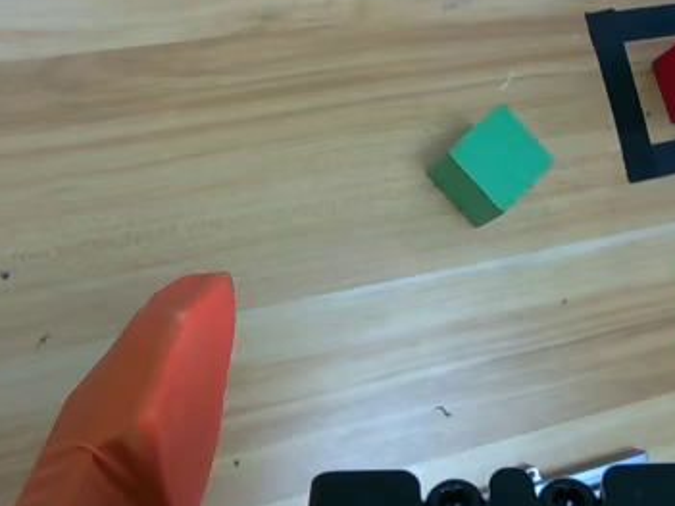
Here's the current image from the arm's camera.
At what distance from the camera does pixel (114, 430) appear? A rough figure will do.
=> Roughly 98mm from the viewpoint.
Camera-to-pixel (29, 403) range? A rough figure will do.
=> That's 354mm.
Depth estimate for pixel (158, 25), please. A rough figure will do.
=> Around 390mm.
